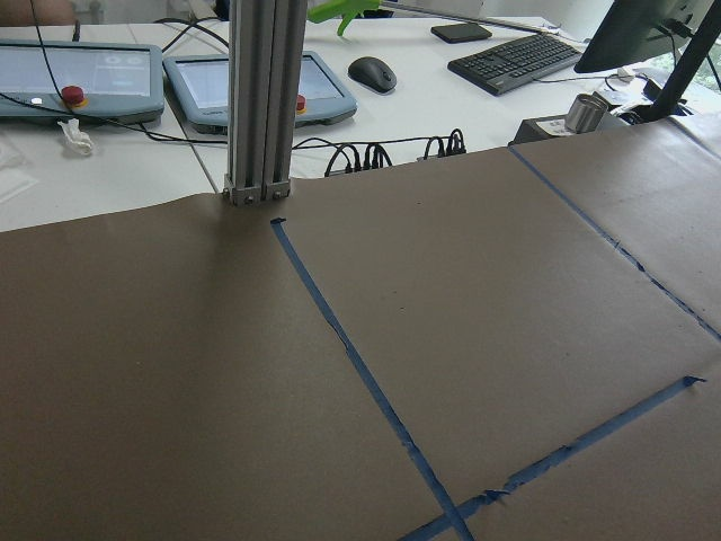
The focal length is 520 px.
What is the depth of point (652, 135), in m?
0.92
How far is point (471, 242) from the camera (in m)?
0.61
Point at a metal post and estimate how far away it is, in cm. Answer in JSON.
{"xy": [266, 27], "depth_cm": 45.0}
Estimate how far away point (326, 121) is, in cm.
92.0
